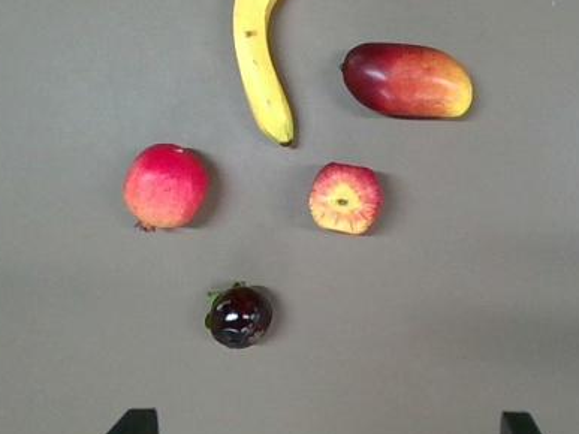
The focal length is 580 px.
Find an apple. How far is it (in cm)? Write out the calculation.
Location: (346, 198)
Opposite edges: (310, 192), (382, 206)
Span in the image = sqrt((382 - 310)**2 + (206 - 192)**2) = 73 px
Actual span ~ 6.6 cm
Depth = focal length * actual span / span in the image = 580 * 6.6 / 73 = 52.4 cm
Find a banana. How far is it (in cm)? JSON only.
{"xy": [261, 36], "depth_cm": 53.9}
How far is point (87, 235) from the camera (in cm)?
59.8
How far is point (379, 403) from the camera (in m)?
0.600
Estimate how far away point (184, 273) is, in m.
0.598
